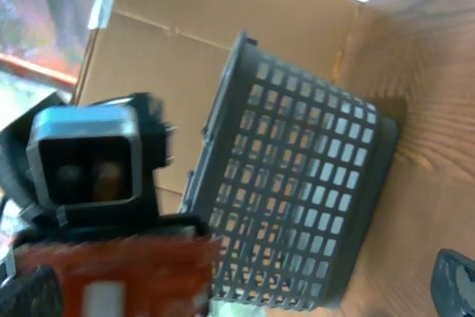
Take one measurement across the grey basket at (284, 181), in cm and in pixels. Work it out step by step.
Physical size: about 34.6 cm
Edge pixels: (244, 302), (319, 79)
Size in the image = sqrt((319 - 244)^2 + (302 - 79)^2) = 235 px
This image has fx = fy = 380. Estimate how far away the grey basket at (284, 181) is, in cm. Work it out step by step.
Distance = focal length * physical size / size in the image = 380 * 34.6 / 235 = 55.9 cm
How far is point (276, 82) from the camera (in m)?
0.524
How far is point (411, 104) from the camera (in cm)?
56.5
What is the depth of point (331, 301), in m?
0.587
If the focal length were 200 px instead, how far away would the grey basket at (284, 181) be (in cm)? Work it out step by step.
Distance = focal length * physical size / size in the image = 200 * 34.6 / 235 = 29.4 cm
